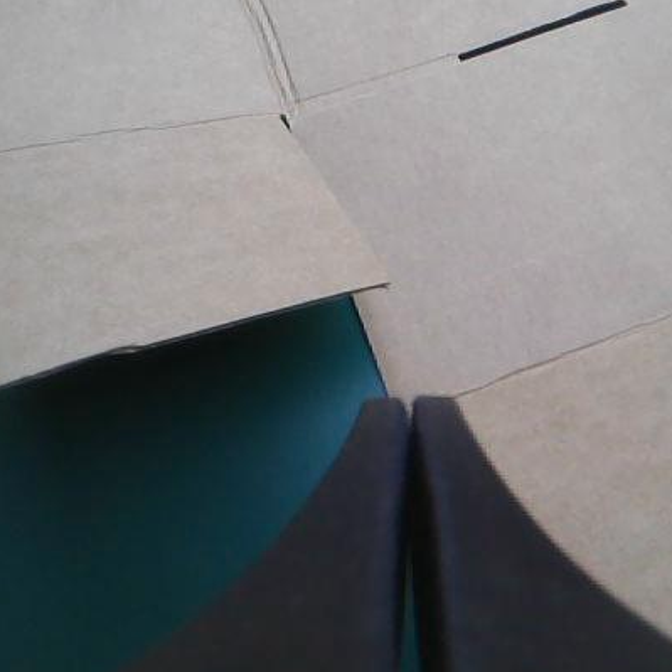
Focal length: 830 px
From the fingertips, how far forward (along the gripper axis) is the box seen at column 583, row 214? In meters, please. Digits only.
Answer:
0.122
Which side of the fingers is the box seen at column 583, row 214 on, and how far over? In meters, please.
Answer:
0.049 right
